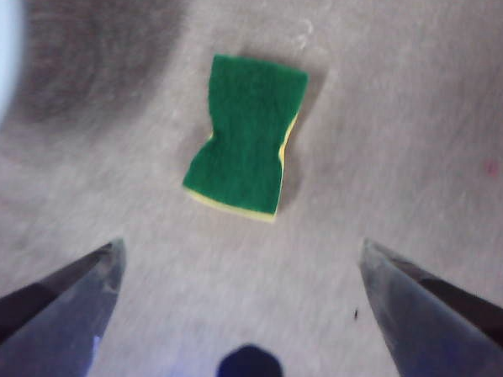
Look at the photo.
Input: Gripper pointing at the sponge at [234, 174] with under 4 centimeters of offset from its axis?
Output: yes
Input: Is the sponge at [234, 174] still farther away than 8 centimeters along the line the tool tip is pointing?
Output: yes
